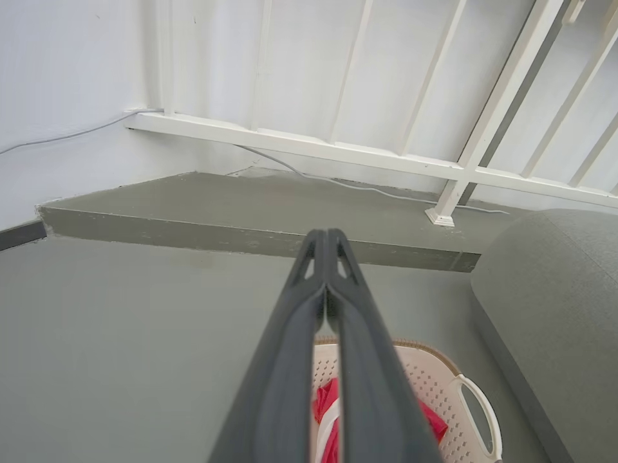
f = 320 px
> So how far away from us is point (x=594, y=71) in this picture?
Roughly 27.3 in.
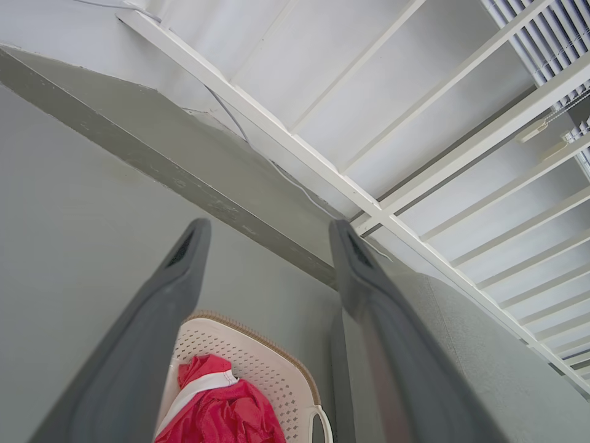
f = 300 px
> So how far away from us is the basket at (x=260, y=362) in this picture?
Roughly 20.2 in.
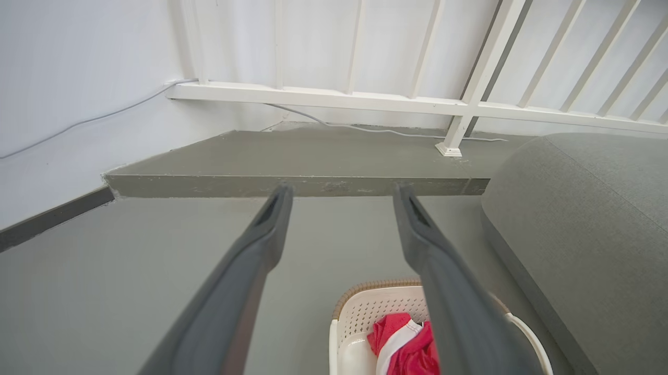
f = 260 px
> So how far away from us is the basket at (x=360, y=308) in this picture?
Roughly 16.3 in.
